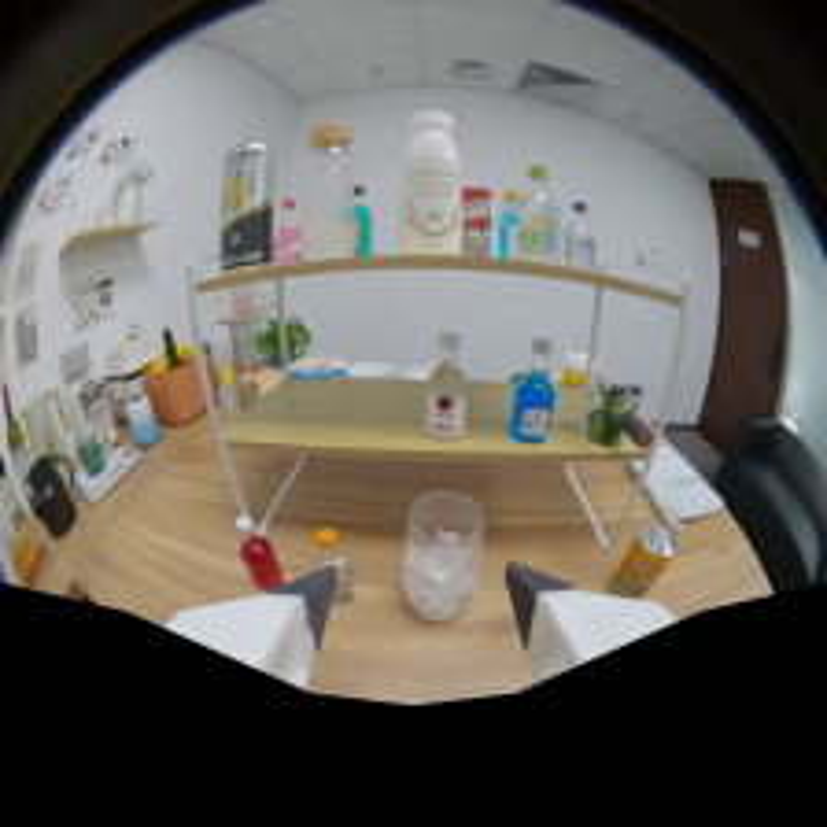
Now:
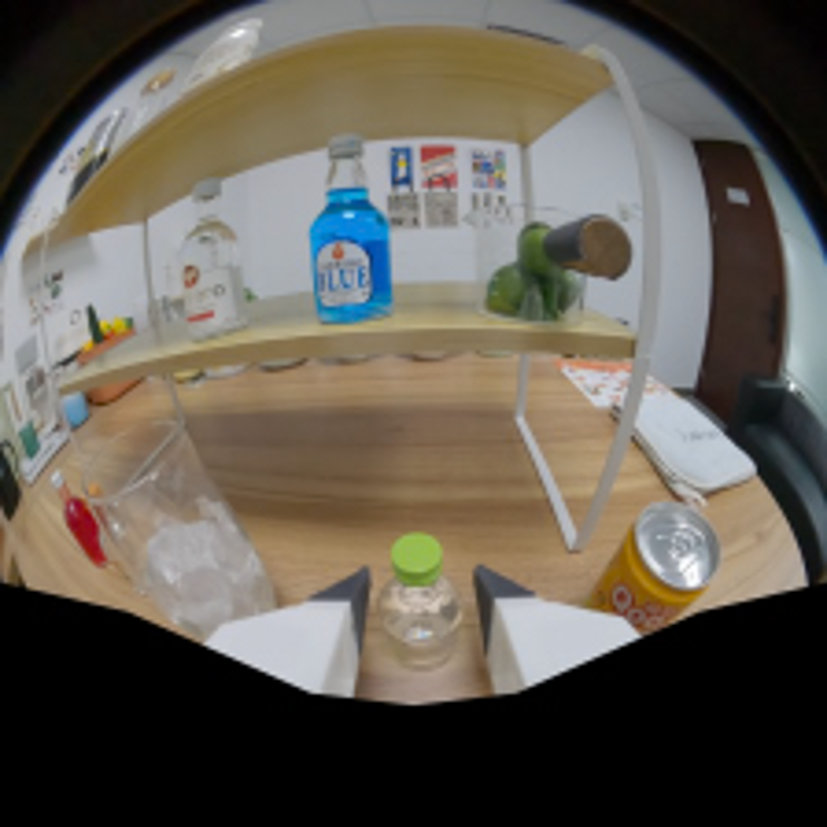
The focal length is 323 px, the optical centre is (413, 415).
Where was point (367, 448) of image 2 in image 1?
[475, 490]
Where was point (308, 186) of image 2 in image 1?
hidden
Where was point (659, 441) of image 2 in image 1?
[656, 486]
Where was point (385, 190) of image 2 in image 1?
hidden
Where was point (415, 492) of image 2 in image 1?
[516, 519]
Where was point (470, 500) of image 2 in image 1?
[548, 523]
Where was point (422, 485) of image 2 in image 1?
[518, 515]
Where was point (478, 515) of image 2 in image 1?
[554, 532]
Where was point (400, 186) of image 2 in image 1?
hidden
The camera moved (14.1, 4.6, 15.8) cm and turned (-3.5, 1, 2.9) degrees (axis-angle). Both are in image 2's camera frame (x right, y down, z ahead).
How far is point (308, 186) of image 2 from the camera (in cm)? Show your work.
Match in image 1: hidden, so can't triangulate
Depth ≈ 150.2 cm
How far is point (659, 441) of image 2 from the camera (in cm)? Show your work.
Match in image 1: (656, 486)
Lens distortion: too large to triangulate
Depth ≈ 28.0 cm
